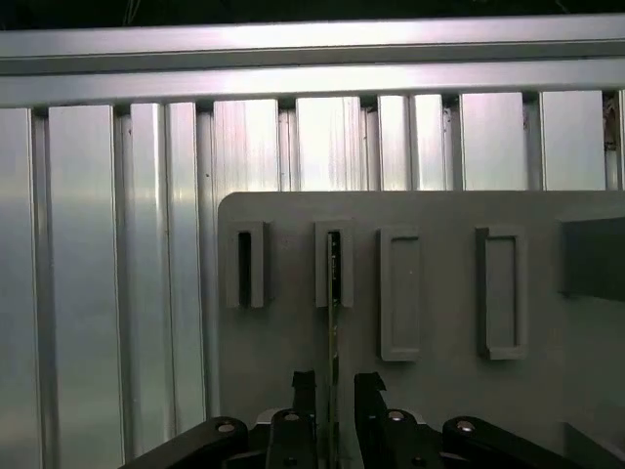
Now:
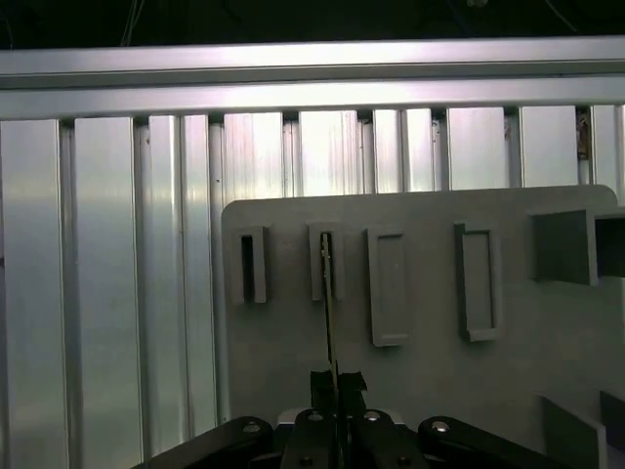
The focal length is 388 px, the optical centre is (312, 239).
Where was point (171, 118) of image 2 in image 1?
[155, 106]
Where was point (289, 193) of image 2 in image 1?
[286, 189]
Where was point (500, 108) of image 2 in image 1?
[518, 94]
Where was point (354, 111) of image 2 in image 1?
[356, 98]
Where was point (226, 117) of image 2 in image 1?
[215, 105]
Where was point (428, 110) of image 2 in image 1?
[438, 96]
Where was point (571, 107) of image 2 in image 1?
[598, 93]
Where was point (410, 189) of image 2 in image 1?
[419, 183]
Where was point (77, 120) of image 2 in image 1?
[51, 109]
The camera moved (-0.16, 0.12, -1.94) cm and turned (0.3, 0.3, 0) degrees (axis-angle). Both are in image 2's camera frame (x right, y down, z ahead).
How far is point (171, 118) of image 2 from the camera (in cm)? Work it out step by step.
In image 1: (155, 106)
Lens distortion: small
Corrected for the turn = (155, 106) rotated by (-0.3, -0.3, 0) degrees = (153, 108)
Parallax in x = 153 - 171 = -18 px
Pixels from centre = 153 - 312 = -159 px
Depth = (focal length * move right - pixels from centre * move ahead) / parallax = (388 * (-0.16) - (-159) * (-1.94)) / (-18) = (-62.08 - 308.46) / (-18) = -370.54 / (-18) = 20.6 cm
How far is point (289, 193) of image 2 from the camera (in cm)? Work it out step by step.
In image 1: (286, 189)
Lens distortion: small
Corrected for the turn = (286, 189) rotated by (-0.3, -0.3, 0) degrees = (284, 191)
Parallax in x = 284 - 289 = -5 px, too small to triangulate
Depth: about 20.9 cm
